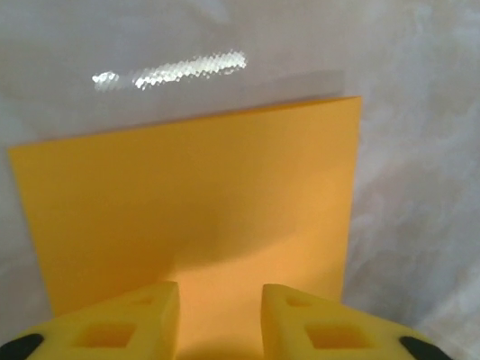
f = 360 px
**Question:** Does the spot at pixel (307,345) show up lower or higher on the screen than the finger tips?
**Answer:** Lower.

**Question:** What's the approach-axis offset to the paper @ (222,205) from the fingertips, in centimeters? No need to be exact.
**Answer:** About 2 centimeters.

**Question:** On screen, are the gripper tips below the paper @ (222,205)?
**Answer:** Yes.

